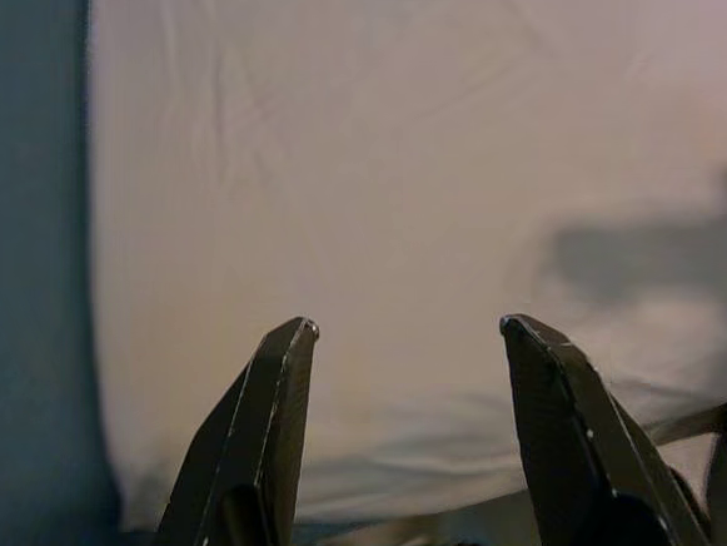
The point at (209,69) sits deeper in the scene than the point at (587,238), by 0.128 meters.
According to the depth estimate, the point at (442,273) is 0.316 meters from the camera.
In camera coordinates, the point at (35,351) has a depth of 0.298 meters.
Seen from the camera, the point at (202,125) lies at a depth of 0.408 meters.
